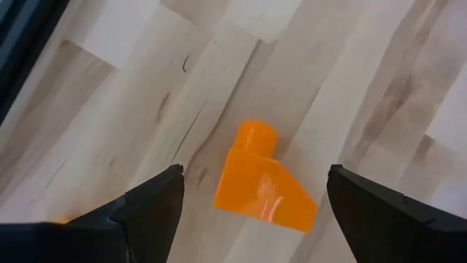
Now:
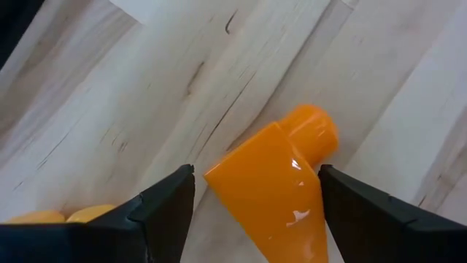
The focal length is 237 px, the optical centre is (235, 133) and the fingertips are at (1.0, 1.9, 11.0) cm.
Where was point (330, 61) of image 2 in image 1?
[262, 84]
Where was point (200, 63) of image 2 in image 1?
[166, 95]
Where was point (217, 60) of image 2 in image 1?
[178, 92]
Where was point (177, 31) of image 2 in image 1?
[146, 72]
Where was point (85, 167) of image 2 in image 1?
[83, 182]
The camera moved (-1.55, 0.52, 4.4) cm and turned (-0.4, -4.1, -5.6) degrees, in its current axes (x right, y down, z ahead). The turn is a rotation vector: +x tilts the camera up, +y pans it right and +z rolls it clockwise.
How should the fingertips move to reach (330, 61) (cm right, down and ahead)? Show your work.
In image 1: (262, 84)
Lens distortion: small
With the camera's turn undone = (262, 84) rotated by (0.4, 4.1, 5.6) degrees = (284, 85)
Shift in x = 284 − 330 = -46 px
Pixels from centre = 284 − 235 = 49 px
Depth = (focal length × move right − pixels from centre × move ahead) ÷ shift = (237 × (-1.55) − 49 × 4.4) ÷ (-46) = (-367.35 − 215.6) ÷ (-46) = -582.95 ÷ (-46) = 12.7 cm
Right of the camera = (x − centre x) × depth ÷ focal length = (330 − 235) × 12.7 ÷ 237 = 5.1 cm
Down from the camera = (y − centre y) × depth ÷ focal length = (61 − 133) × 12.7 ÷ 237 = -3.9 cm
Offset = (right, down, depth) − fingertips = (5.1, -3.9, 12.7) − (1.0, 1.9, 11.0) = (4.1, -5.8, 1.7) cm
Would closing now pinch that exact spot? no
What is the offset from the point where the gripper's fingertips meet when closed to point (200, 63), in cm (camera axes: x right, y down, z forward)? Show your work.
In image 1: (166, 95)
Lens distortion: small
With the camera's turn undone = (166, 95) rotated by (0.4, 4.1, 5.6) degrees = (188, 88)
Shift in y = 88 − 63 = 25 px
Pixels from centre = 88 − 133 = -45 px
Depth = (focal length × move down − pixels from centre × move ahead) ÷ shift = (237 × 0.52 − (-45) × 4.4) ÷ 25 = (123.24 − (-198)) ÷ 25 = 321.24 ÷ 25 = 12.8 cm
Right of the camera = (x − centre x) × depth ÷ focal length = (200 − 235) × 12.8 ÷ 237 = -1.9 cm
Down from the camera = (y − centre y) × depth ÷ focal length = (63 − 133) × 12.8 ÷ 237 = -3.8 cm
Offset = (right, down, depth) − fingertips = (-1.9, -3.8, 12.8) − (1.0, 1.9, 11.0) = (-2.9, -5.7, 1.8) cm
Would closing now pinch that exact spot? no
